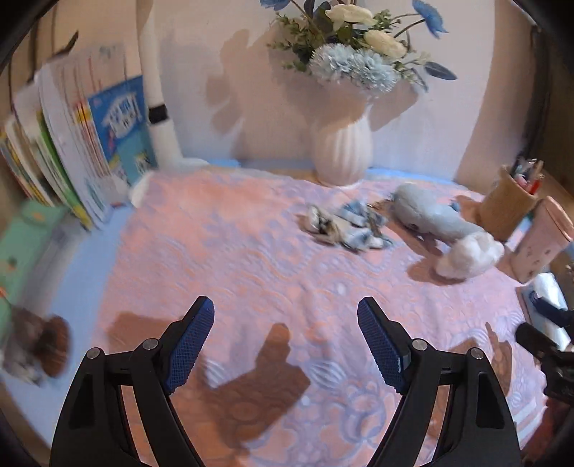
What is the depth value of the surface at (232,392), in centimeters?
Around 14.6 centimeters.

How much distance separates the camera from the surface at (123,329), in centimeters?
Around 16.4 centimeters.

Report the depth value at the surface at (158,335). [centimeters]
Around 16.9 centimeters.

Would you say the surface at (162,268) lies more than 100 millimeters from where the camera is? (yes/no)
Yes.

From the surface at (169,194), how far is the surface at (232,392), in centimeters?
Around 26.7 centimeters.

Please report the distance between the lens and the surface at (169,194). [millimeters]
Around 285 millimeters.

